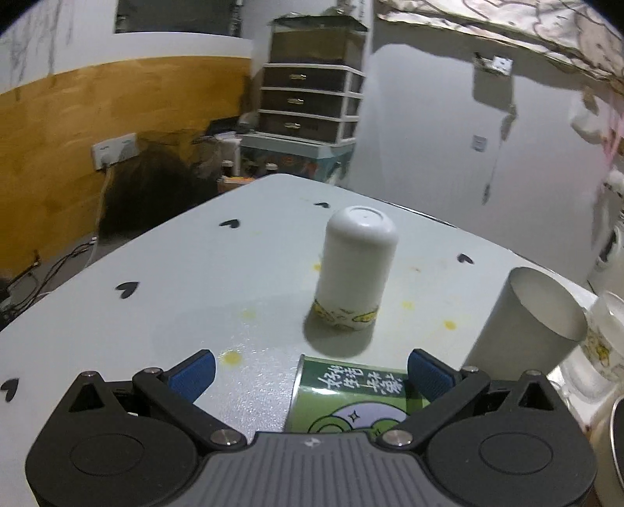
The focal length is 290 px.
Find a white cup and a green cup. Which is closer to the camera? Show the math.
White cup: pixel (357, 269), depth ≈ 23.6 cm
Green cup: pixel (351, 398), depth ≈ 13.5 cm
Depths: 13.5 < 23.6
Closer: green cup
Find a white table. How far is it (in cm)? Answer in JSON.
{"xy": [156, 281], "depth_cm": 29.8}
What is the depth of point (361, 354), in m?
0.251
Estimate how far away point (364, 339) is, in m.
0.265
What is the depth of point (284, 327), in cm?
26.8
